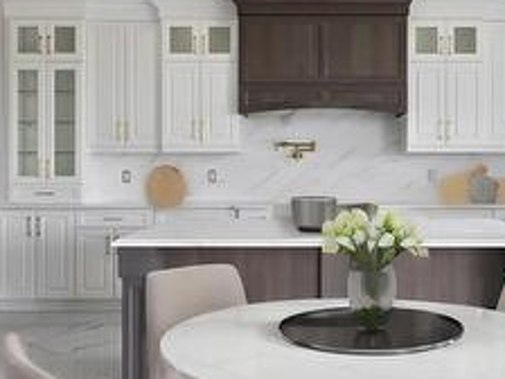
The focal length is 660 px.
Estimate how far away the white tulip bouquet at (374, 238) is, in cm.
178.5
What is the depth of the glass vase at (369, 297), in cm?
180.4
